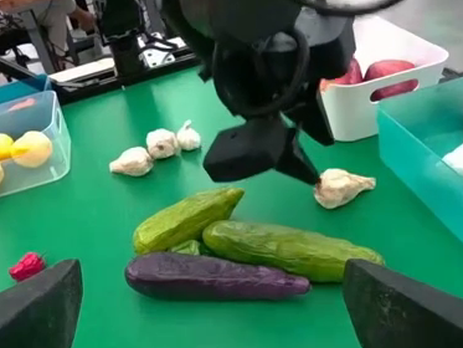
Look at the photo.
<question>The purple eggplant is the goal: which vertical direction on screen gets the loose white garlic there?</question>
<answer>Down</answer>
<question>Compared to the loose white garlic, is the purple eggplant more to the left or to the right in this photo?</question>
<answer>Left</answer>
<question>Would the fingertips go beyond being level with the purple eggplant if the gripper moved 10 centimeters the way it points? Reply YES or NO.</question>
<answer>NO</answer>
